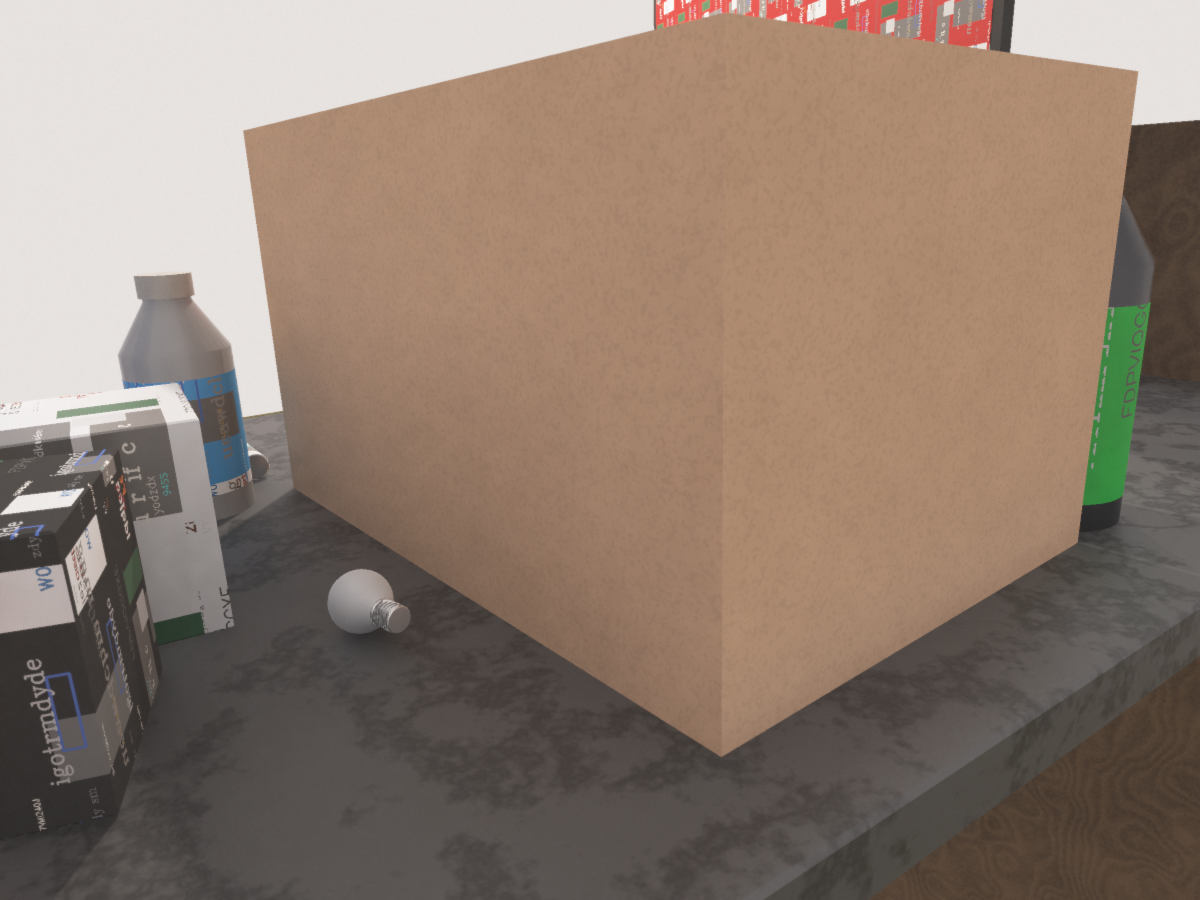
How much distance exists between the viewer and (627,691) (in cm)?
31.6

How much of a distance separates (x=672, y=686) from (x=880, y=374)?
12.8cm

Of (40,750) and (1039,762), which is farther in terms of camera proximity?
(1039,762)

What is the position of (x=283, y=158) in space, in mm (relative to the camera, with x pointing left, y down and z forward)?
(170, -157, 466)

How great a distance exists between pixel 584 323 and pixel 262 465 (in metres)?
0.373

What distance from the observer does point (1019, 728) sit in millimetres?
294

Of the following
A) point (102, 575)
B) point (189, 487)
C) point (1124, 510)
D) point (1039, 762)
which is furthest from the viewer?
point (1124, 510)

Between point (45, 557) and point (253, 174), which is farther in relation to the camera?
point (253, 174)

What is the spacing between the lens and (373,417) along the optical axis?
17.46 inches

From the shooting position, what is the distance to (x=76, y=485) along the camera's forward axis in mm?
278

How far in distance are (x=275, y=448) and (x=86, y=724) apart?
1.397ft

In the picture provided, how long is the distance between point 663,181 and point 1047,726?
0.231m

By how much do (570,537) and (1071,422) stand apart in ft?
0.814

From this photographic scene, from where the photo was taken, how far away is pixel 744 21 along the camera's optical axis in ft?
0.738

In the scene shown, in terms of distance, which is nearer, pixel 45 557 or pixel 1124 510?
pixel 45 557

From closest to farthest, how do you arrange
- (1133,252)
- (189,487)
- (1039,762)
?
(1039,762) → (189,487) → (1133,252)

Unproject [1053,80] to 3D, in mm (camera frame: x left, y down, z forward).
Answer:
(-173, -141, 331)

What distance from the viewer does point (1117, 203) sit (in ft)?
1.275

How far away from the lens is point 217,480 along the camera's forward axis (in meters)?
0.509

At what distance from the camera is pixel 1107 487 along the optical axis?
0.446 meters

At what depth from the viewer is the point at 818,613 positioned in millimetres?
301

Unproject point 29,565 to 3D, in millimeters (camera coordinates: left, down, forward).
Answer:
(157, 32, 239)

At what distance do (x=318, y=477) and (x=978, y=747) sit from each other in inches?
15.36
